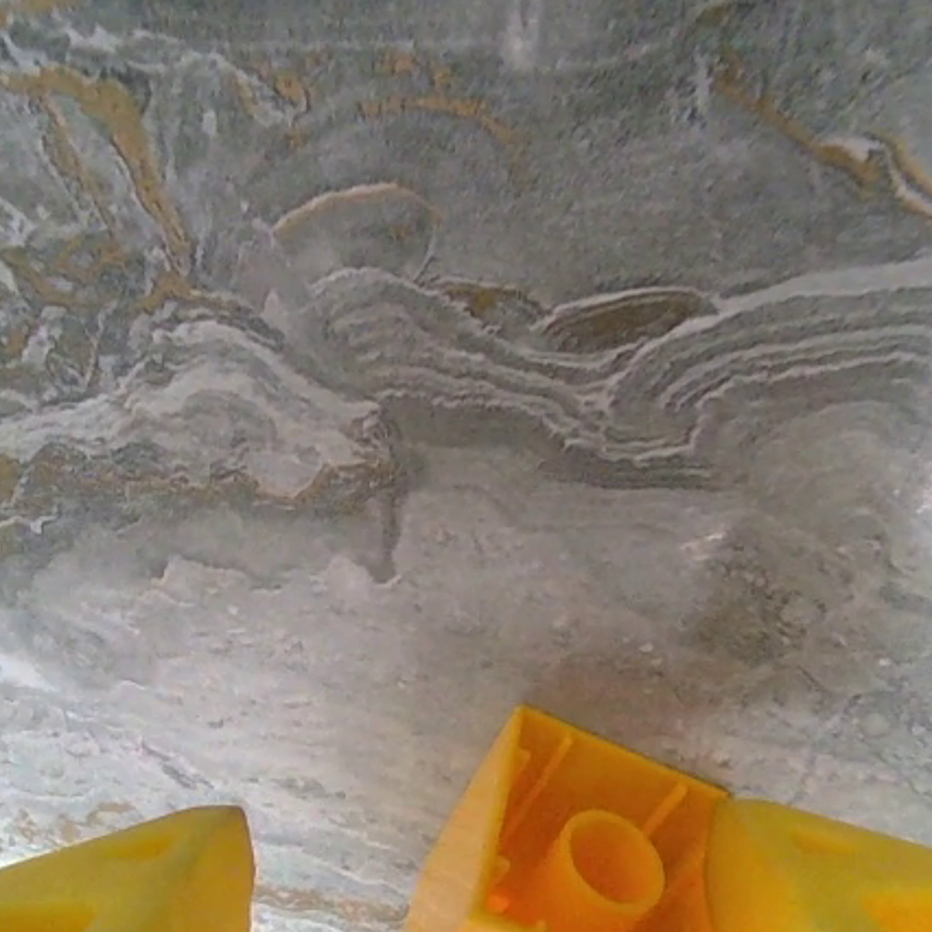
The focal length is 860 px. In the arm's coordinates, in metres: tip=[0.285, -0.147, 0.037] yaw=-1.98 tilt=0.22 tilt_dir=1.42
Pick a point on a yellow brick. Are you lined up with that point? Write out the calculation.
Yellow brick: pixel (593, 876)
Spot straight below the gripper: (473, 849)
Offset right in the picture ~ 0.013 m
Offset up in the picture ~ -0.007 m
Picture right, in the arm's axes = (cos(yaw), sin(yaw)) = (cos(-1.98), sin(-1.98)) = (-0.398, -0.917)
Picture up, in the arm's axes = (-sin(yaw), cos(yaw)) = (0.917, -0.398)
Move = offset right * picture right + offset up * picture up = 0.013 * (-0.398, -0.917) + (-0.007) * (0.917, -0.398) = (-0.012, -0.009) m
New position = tip + move = (0.285, -0.147) + (-0.012, -0.009) = (0.273, -0.156) m
Length of the move = sqrt((-0.012)**2 + (-0.009)**2) = 0.015 m
Lined up (within 0.02 m)? 0.015 < 0.02, so yes
